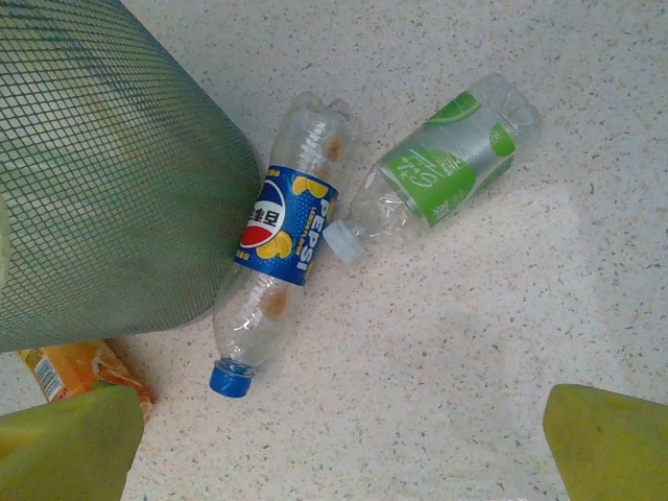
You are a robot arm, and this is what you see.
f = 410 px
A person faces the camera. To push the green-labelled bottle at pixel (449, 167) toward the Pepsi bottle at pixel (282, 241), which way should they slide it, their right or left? right
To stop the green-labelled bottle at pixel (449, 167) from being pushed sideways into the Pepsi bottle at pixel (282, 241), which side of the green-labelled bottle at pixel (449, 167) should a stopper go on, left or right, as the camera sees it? left
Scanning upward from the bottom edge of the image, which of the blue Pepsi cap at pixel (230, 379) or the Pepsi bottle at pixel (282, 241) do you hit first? the blue Pepsi cap
